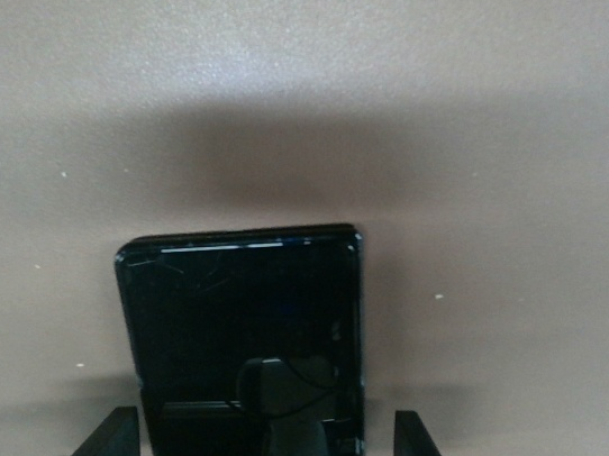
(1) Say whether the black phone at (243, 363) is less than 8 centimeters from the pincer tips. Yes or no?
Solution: yes
